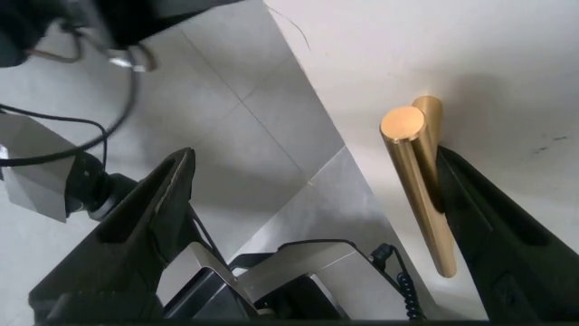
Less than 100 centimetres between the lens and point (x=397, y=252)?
yes
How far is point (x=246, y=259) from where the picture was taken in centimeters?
75.7 centimetres
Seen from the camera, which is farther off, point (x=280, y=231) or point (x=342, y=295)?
point (x=280, y=231)
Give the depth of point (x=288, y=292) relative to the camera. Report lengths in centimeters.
68.0 centimetres
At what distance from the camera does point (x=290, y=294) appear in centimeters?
67.8 centimetres
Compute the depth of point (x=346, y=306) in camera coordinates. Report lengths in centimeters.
65.7 centimetres
